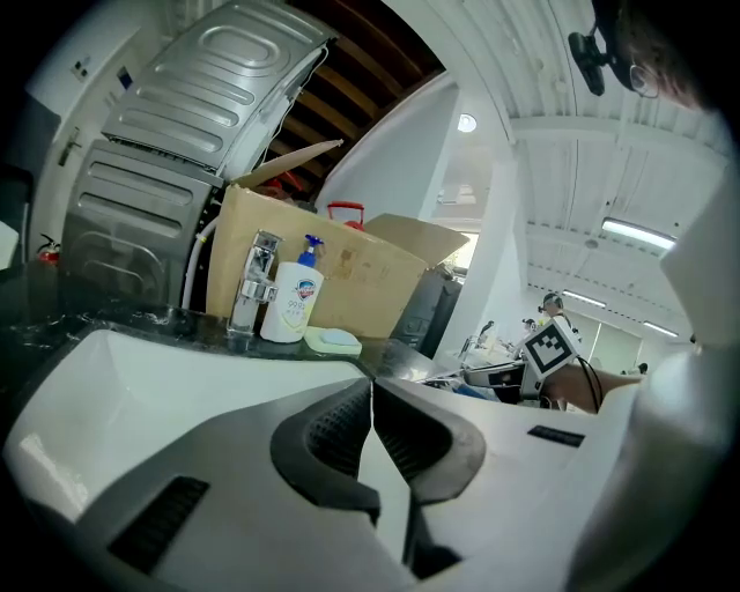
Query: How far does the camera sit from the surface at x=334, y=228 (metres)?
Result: The depth is 0.342 m.
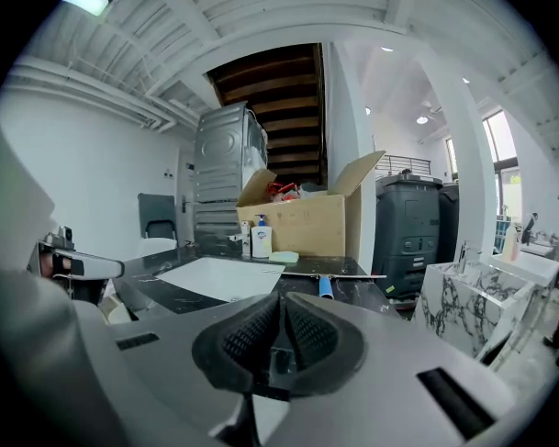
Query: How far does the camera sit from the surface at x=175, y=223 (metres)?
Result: The depth is 2.155 m.
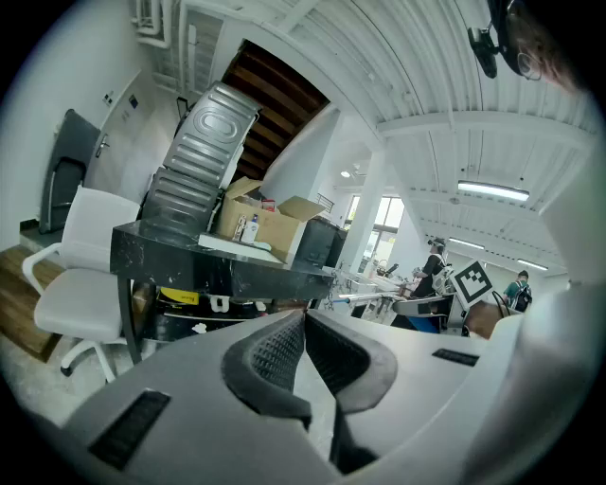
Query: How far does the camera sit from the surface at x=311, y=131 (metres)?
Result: The depth is 1.877 m.
